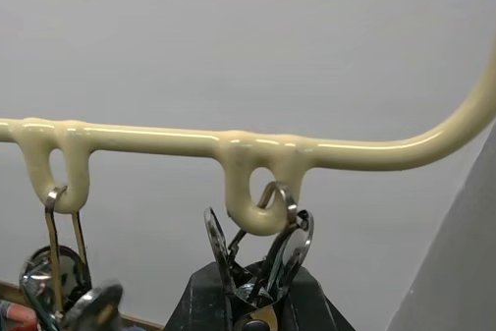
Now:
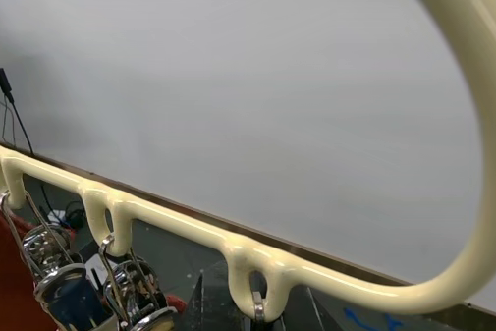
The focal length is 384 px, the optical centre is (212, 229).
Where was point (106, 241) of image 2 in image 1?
on the gripper
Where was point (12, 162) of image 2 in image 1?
moved
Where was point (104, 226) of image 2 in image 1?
on the gripper
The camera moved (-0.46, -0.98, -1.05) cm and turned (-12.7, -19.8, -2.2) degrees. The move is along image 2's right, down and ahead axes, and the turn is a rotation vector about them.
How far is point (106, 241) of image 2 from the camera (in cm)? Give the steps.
Same point in image 1: it moves with the camera, so can't triangulate
Estimated depth: about 9.3 cm
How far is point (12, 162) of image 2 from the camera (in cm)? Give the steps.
Same point in image 1: it moved, so can't triangulate
Estimated depth: about 10.7 cm
